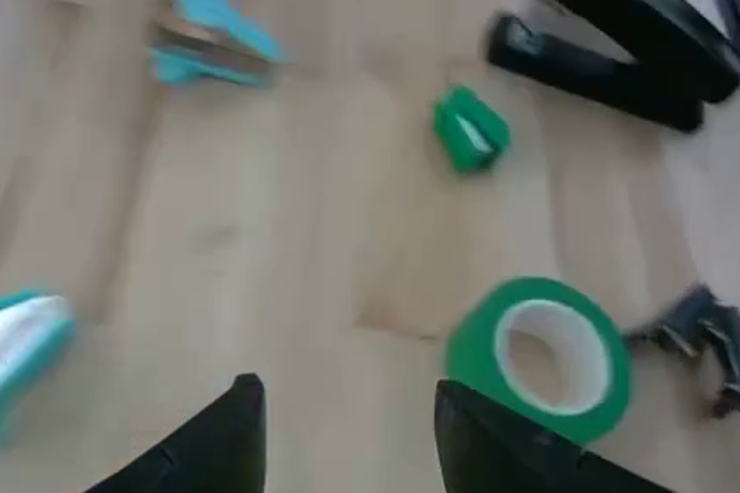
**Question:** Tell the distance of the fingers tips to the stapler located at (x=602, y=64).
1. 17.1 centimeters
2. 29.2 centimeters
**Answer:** 2.

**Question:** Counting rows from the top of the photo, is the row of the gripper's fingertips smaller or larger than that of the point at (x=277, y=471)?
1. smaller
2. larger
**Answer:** 1.

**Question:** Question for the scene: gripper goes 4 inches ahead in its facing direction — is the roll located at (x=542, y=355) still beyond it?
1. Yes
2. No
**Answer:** 1.

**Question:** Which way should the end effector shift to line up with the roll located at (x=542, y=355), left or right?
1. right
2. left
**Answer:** 1.

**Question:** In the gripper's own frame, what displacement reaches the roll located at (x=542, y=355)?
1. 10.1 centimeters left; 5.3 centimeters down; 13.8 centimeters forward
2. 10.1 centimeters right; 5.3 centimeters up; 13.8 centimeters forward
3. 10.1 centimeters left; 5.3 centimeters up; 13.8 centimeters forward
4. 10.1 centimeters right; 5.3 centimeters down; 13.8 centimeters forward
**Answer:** 4.

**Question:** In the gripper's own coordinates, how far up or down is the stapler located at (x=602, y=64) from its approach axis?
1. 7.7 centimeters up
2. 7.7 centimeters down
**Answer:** 1.

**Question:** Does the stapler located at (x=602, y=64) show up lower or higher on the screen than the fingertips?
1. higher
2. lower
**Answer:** 1.

